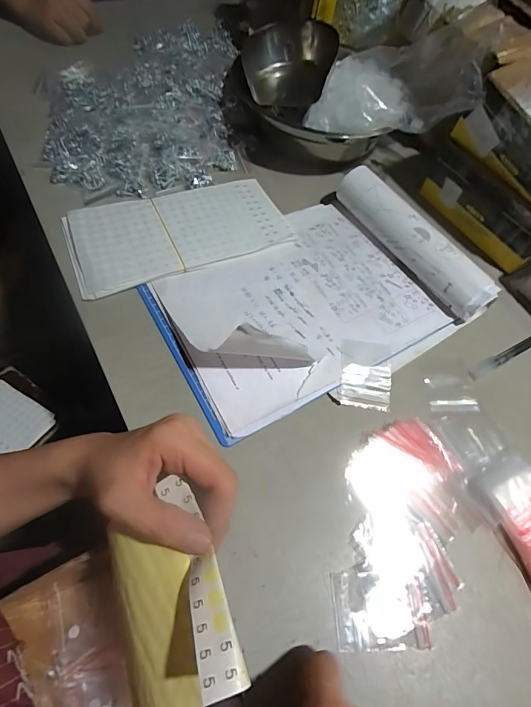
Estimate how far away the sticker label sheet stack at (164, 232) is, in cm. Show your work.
Edge pixels: (71, 260), (273, 203)
Physical size: about 24.4 cm
Apparent size = sqrt((273 - 71)^2 + (260 - 203)^2) = 210 px
Focal length: about 380 px
Distance = focal length * physical size / apparent size = 380 * 24.4 / 210 = 44.2 cm
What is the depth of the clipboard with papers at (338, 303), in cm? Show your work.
Edge pixels: (184, 378), (443, 234)
Physical size: about 29.8 cm
Apparent size = sqrt((443 - 184)^2 + (378 - 234)^2) = 296 px
Distance = focal length * physical size / apparent size = 380 * 29.8 / 296 = 38.3 cm
